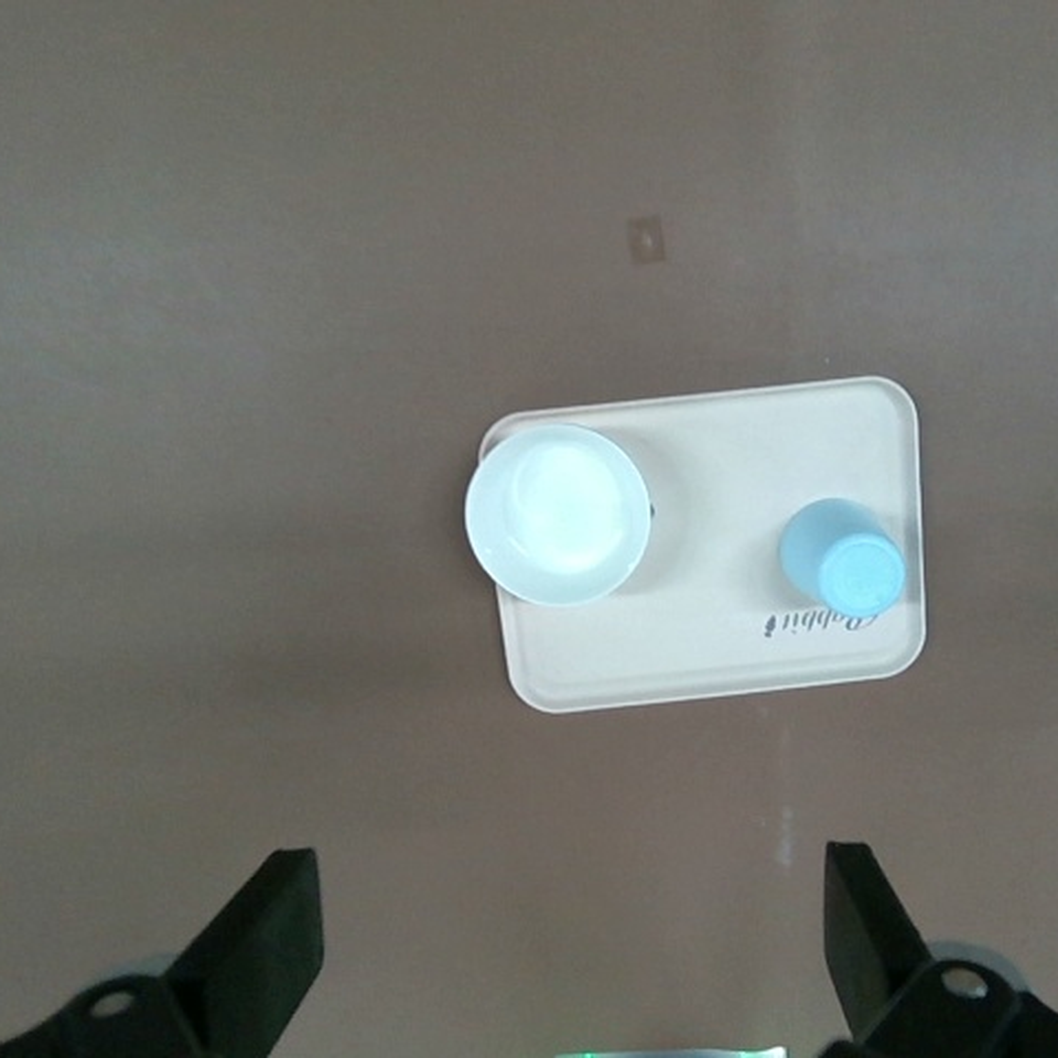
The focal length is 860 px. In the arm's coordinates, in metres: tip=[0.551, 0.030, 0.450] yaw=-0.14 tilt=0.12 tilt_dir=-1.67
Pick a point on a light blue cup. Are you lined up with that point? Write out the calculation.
Light blue cup: pixel (840, 560)
Going straight down, the gripper lands at: (611, 502)
Error right in the image ~ 0.144 m
Error up in the image ~ -0.031 m
Image right, in the arm's axes = (cos(yaw), sin(yaw)) = (cos(-0.14), sin(-0.14)) = (0.990, -0.140)
Image up, in the arm's axes = (-sin(yaw), cos(yaw)) = (0.140, 0.990)
Move = error right * image right + error up * image up = 0.144 * (0.990, -0.140) + (-0.031) * (0.140, 0.990) = (0.138, -0.051) m
Goal = tip + move = (0.551, 0.030) + (0.138, -0.051) = (0.689, -0.021) m
Length of the move = sqrt(0.138**2 + (-0.051)**2) = 0.147 m
Lined up (within 0.02 m)? 0.147 >= 0.02, so no
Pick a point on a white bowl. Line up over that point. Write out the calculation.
White bowl: pixel (558, 497)
Going straight down, the gripper lands at: (611, 502)
Error right in the image ~ -0.036 m
Error up in the image ~ 0.003 m
Image right, in the arm's axes = (cos(yaw), sin(yaw)) = (cos(-0.14), sin(-0.14)) = (0.990, -0.140)
Image up, in the arm's axes = (-sin(yaw), cos(yaw)) = (0.140, 0.990)
Move = error right * image right + error up * image up = -0.036 * (0.990, -0.140) + 0.003 * (0.140, 0.990) = (-0.035, 0.008) m
Goal = tip + move = (0.551, 0.030) + (-0.035, 0.008) = (0.516, 0.038) m
Length of the move = sqrt((-0.035)**2 + 0.008**2) = 0.036 m
Lined up before moving (within 0.02 m)? 0.036 >= 0.02, so no
